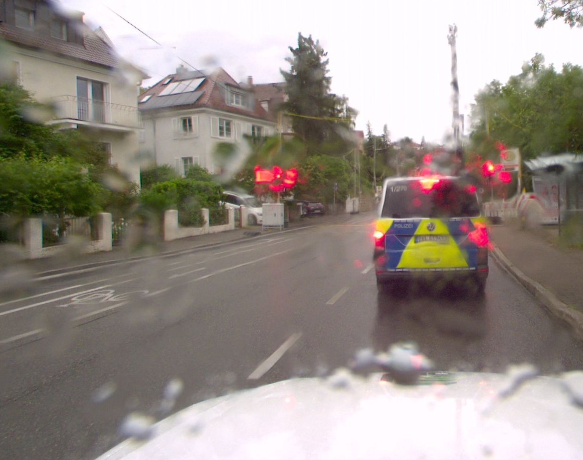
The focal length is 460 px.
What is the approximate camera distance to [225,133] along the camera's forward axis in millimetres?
38845

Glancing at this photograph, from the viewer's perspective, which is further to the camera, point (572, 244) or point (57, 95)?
point (57, 95)

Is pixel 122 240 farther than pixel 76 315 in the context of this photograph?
Yes

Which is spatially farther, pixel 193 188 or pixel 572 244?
pixel 193 188

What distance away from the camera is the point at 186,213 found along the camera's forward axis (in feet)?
68.1

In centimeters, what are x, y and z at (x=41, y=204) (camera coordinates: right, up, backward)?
(-629, 73, -1426)

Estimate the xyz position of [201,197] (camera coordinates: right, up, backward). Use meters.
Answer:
(-3.68, 1.47, -22.05)

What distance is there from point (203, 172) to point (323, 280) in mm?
25860

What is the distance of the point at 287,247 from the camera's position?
50.9 feet

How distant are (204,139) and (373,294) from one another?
3169cm

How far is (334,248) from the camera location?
1488 centimetres

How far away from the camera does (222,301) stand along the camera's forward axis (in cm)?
774

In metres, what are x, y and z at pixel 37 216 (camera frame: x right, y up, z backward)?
(-6.66, 0.45, -14.91)

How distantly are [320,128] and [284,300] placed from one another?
4013 centimetres

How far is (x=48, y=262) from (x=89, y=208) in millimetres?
2497

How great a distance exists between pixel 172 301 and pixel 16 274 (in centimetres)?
526

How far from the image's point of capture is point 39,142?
17506mm

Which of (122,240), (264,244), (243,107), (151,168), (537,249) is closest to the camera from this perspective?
(537,249)

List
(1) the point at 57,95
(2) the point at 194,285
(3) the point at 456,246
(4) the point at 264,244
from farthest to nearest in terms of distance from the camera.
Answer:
1. (1) the point at 57,95
2. (4) the point at 264,244
3. (2) the point at 194,285
4. (3) the point at 456,246

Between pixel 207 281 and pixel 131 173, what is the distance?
1905cm

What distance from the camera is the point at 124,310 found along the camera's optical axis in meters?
7.38

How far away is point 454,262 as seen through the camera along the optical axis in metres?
6.70

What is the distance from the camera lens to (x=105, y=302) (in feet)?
26.4
